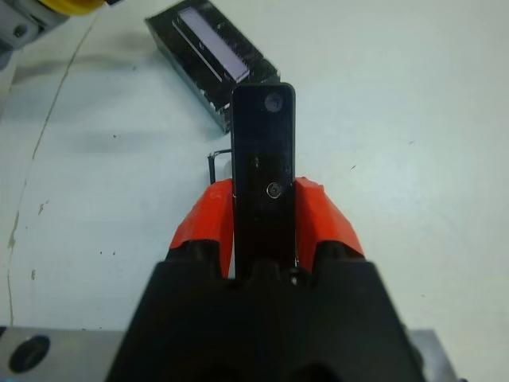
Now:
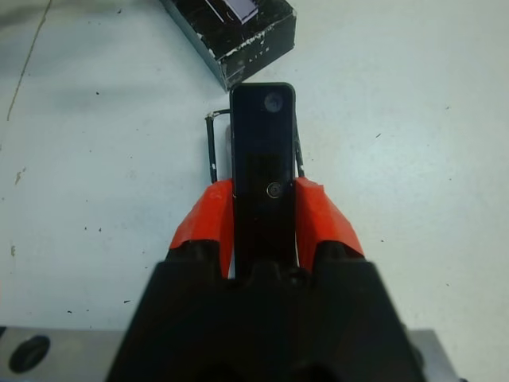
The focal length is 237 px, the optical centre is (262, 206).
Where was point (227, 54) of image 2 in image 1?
[225, 106]
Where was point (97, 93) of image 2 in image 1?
[114, 136]
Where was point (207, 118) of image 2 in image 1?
[209, 157]
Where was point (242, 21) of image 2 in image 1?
[236, 81]
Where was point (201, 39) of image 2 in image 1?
[204, 94]
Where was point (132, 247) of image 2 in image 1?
[141, 269]
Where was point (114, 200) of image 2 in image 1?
[127, 228]
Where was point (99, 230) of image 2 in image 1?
[113, 253]
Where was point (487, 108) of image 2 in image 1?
[445, 141]
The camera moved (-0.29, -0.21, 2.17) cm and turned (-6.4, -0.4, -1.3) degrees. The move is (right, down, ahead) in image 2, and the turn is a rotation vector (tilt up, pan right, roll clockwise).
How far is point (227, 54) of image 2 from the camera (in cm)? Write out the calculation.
Same point in image 1: (225, 106)
Lens distortion: small
With the camera's turn undone = (225, 106) rotated by (6.4, 0.4, 1.3) degrees = (227, 72)
Shift in y = 72 - 54 = 18 px
Pixels from centre = 72 - 206 = -134 px
Depth = (focal length × move down - pixels from centre × move ahead) / shift = (237 × (-0.21) - (-134) × 2.17) / 18 = (-49.77 - (-290.78)) / 18 = 241.01 / 18 = 13.4 cm
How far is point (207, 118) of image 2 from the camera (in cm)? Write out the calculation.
Same point in image 1: (209, 157)
Lens distortion: small
With the camera's turn undone = (209, 157) rotated by (6.4, 0.4, 1.3) degrees = (211, 127)
Shift in y = 127 - 118 = 9 px, too small to triangulate
Depth by eye ≈ 14.3 cm
